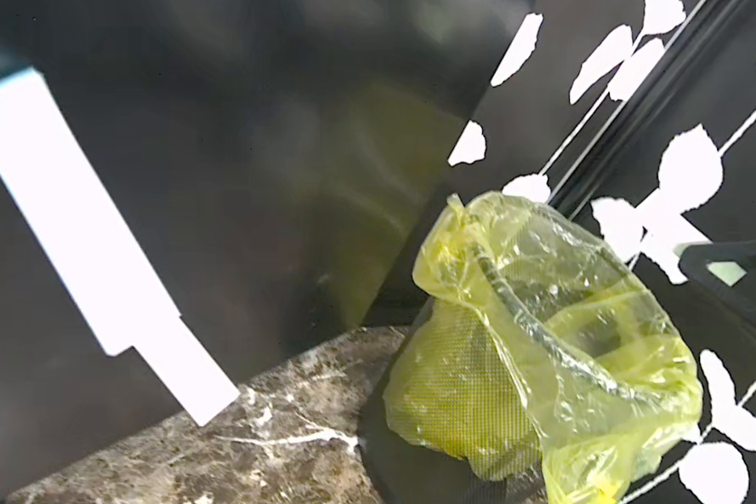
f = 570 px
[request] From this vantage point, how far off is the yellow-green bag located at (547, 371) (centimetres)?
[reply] 43.0 cm
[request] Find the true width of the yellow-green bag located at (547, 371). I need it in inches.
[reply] 9.2 in
